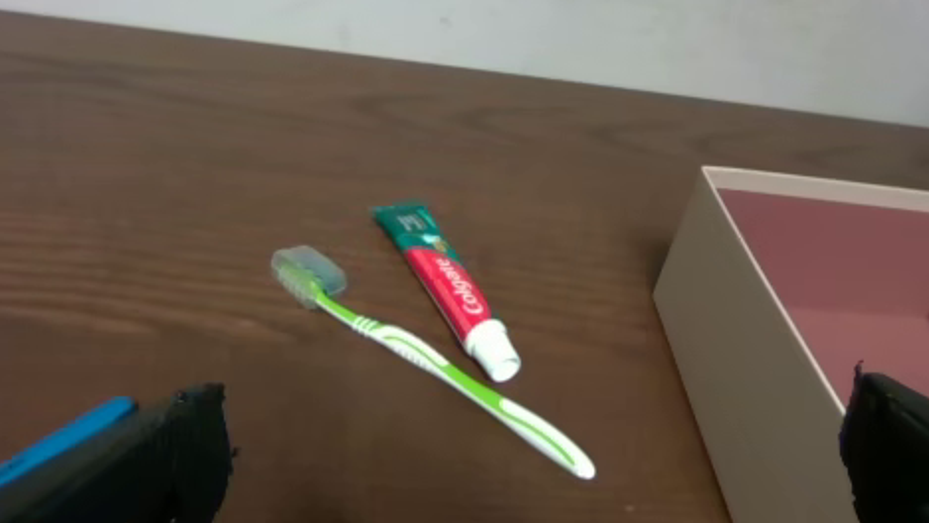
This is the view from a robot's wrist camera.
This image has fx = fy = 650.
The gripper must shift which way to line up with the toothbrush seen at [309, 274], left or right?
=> Left for the toothbrush.
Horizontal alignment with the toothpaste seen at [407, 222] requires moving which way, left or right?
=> Looks like left.
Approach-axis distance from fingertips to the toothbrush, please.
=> 20.1 cm forward.
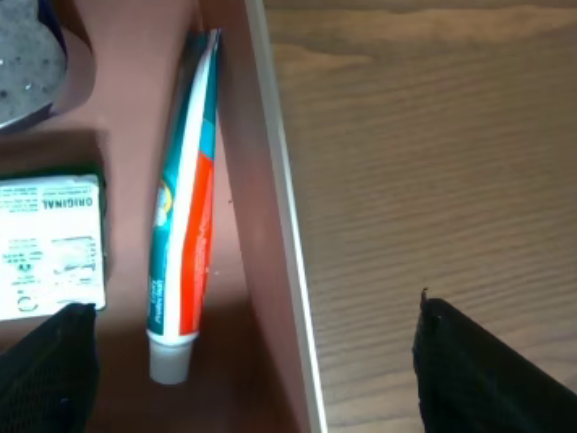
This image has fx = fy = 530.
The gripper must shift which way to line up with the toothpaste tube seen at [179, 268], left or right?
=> Left for the toothpaste tube.
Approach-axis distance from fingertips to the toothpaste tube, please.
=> 9.3 cm forward.
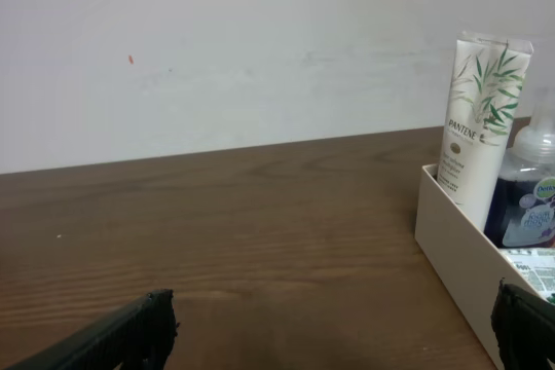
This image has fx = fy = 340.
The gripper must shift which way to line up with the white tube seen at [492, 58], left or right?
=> Right for the white tube.
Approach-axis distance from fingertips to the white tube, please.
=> 18.0 cm forward.
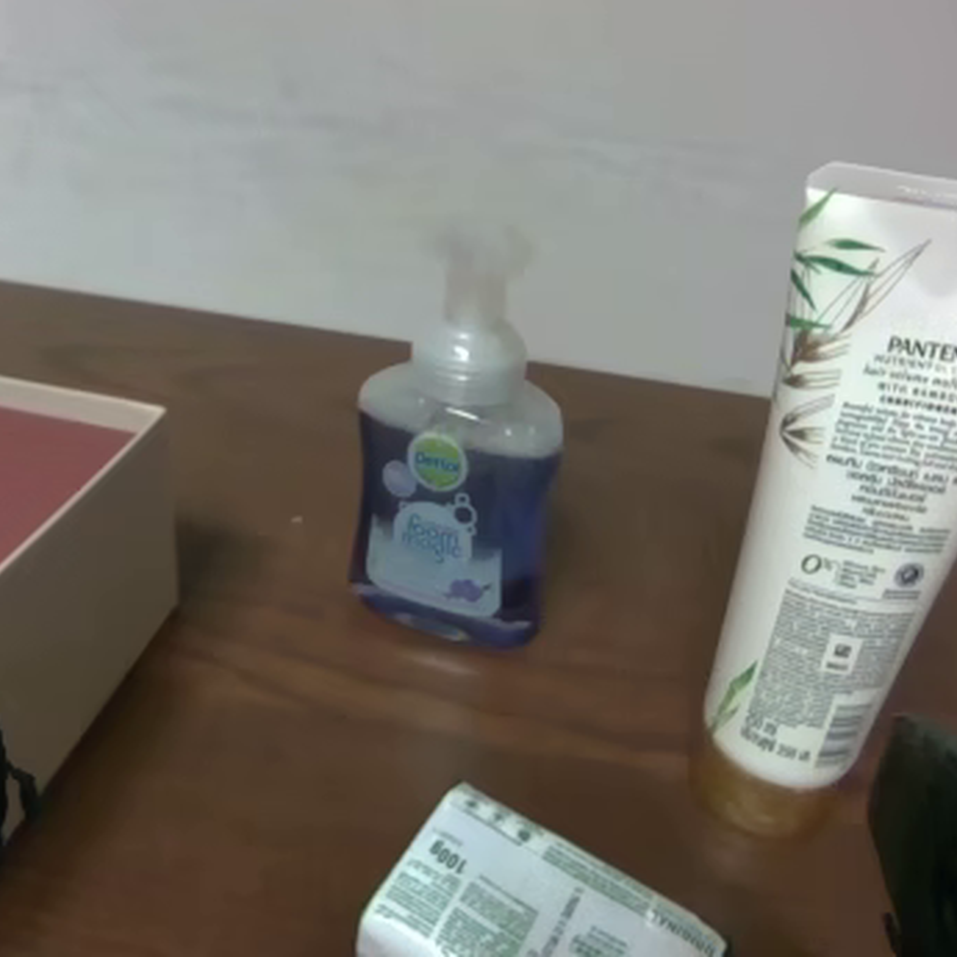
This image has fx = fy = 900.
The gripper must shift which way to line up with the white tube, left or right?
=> Right for the white tube.
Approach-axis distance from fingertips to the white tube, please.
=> 14.6 cm forward.
